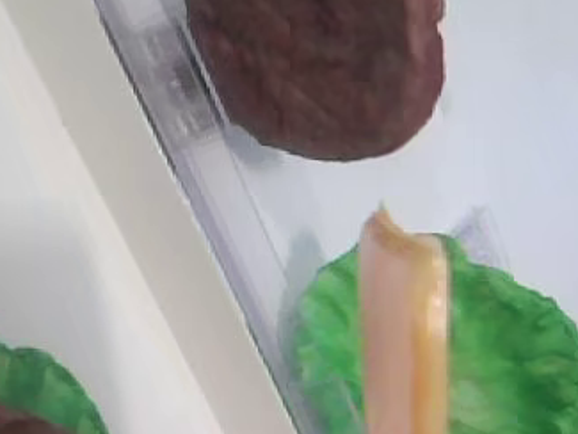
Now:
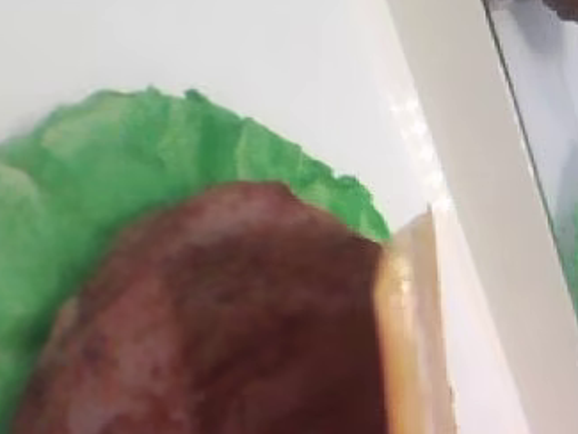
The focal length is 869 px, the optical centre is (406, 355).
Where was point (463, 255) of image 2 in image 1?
[180, 366]
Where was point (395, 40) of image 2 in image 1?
[91, 183]
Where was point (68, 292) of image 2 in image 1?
out of view
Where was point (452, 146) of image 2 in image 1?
[157, 273]
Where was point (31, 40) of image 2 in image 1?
out of view
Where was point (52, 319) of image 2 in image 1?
out of view
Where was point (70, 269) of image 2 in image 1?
out of view
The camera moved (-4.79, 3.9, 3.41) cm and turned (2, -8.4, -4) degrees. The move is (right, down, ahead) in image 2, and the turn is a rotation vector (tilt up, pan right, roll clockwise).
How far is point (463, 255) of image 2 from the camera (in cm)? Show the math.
Same point in image 1: (180, 366)
Lens distortion: small
With the camera's turn undone = (180, 366) rotated by (-2, 8.4, 4) degrees = (310, 385)
Parallax in x = 310 − 463 = -153 px
Pixels from centre = 310 − 406 = -96 px
Depth = (focal length × move right − pixels from centre × move ahead) / parallax = (869 × (-4.79) − (-96) × 3.41) / (-153) = (-4162.51 − (-327.36)) / (-153) = -3835.15 / (-153) = 25.1 cm
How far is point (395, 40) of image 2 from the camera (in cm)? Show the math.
Same point in image 1: (91, 183)
Lens distortion: small
With the camera's turn undone = (91, 183) rotated by (-2, 8.4, 4) degrees = (241, 204)
Parallax in y = 204 − 40 = 164 px
Pixels from centre = 204 − 355 = -151 px
Depth = (focal length × move down − pixels from centre × move ahead) / parallax = (869 × 3.9 − (-151) × 3.41) / 164 = (3389.1 − (-514.91)) / 164 = 3904.01 / 164 = 23.8 cm
